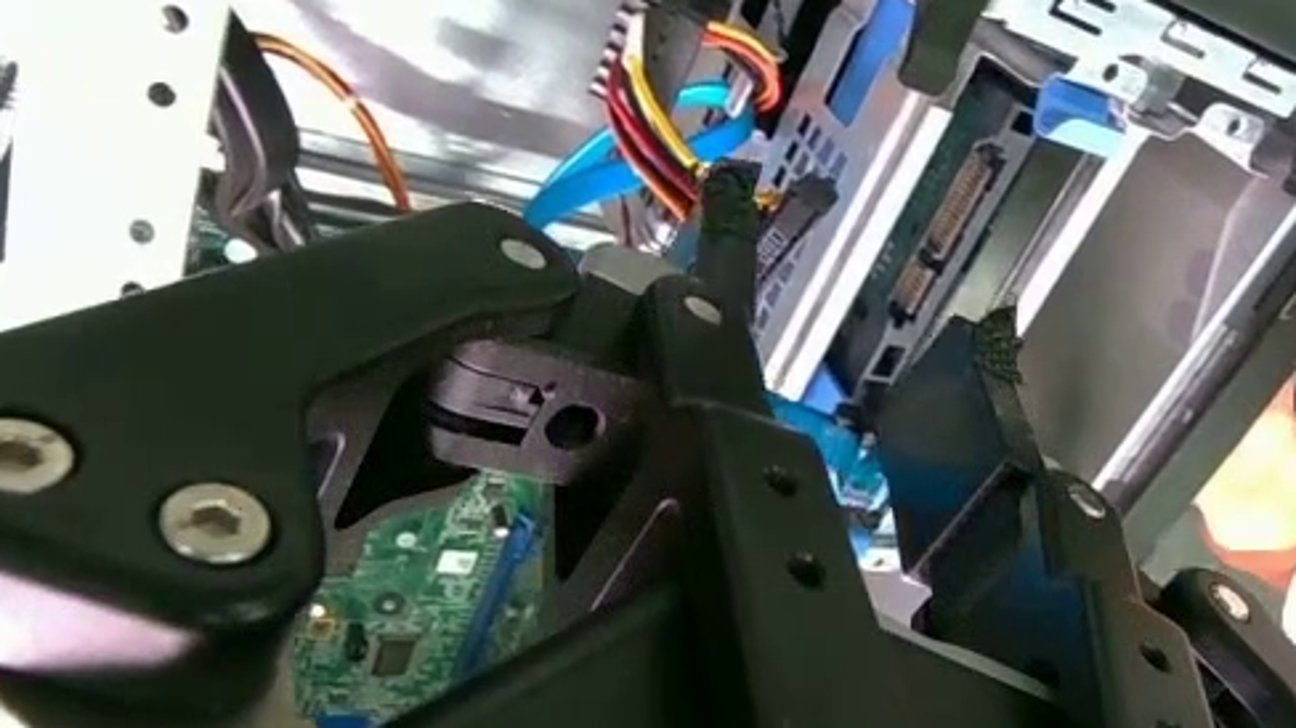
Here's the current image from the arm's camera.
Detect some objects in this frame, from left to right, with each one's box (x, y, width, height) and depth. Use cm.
- orange cable: [255, 35, 157, 178]; 28.2 cm
- green circuit board: [858, 72, 162, 247]; 19.4 cm

